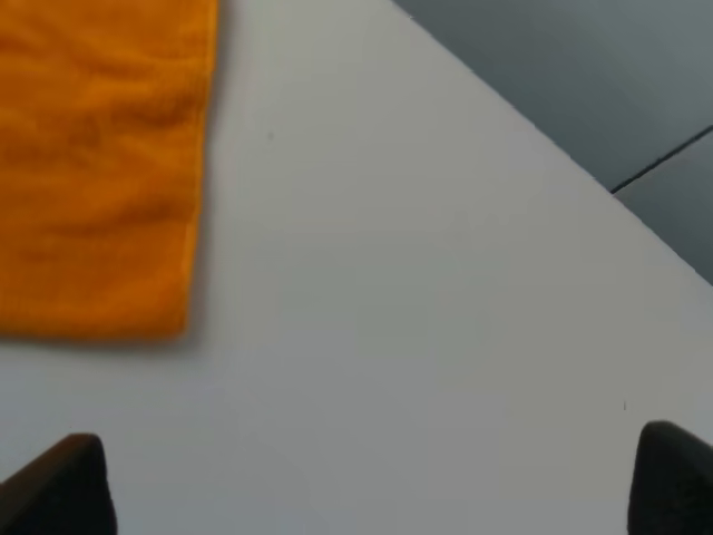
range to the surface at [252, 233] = 42 centimeters
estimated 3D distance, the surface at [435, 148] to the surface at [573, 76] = 24 centimeters
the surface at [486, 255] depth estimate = 49 centimeters
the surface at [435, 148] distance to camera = 50 centimeters
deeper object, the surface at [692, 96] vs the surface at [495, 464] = the surface at [692, 96]
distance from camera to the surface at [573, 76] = 66 centimeters
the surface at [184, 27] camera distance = 44 centimeters
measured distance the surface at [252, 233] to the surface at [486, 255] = 17 centimeters
